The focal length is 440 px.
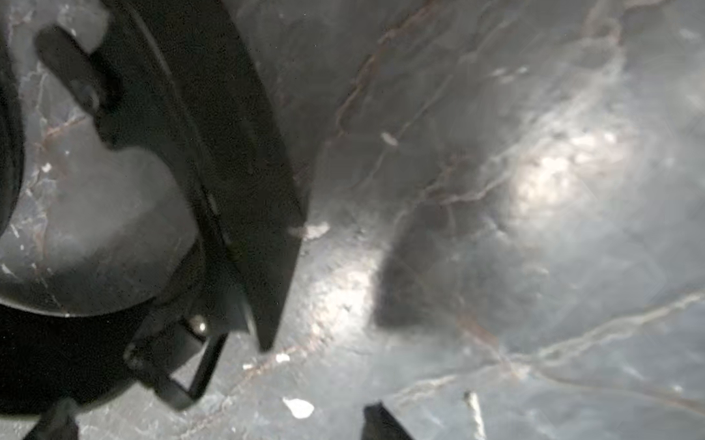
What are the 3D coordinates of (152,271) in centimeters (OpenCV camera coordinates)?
(-5.9, 1.5, 12.1)

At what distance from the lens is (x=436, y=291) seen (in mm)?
113

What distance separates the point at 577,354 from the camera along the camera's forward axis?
11.6cm

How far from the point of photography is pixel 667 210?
0.10 metres

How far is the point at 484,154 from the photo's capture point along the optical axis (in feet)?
0.32

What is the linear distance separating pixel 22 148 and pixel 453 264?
11.9 centimetres

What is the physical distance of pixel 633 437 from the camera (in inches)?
4.87

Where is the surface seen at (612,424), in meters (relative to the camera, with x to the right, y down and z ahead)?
(0.055, 0.041, 0.123)

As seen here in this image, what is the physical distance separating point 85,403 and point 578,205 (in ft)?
0.41

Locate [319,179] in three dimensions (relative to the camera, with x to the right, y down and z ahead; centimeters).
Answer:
(-0.8, -0.9, 10.3)

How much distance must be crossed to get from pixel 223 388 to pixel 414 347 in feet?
0.20

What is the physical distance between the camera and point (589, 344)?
0.12 metres

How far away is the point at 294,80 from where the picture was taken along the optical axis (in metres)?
0.09

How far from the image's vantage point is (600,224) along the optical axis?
4.04 inches

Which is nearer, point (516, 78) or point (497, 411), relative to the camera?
point (516, 78)

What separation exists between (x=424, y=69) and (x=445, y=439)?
91 millimetres

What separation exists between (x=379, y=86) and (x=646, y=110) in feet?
0.15

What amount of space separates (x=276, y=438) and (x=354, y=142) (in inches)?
3.70

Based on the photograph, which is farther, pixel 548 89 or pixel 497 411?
pixel 497 411

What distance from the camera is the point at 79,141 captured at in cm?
10.5
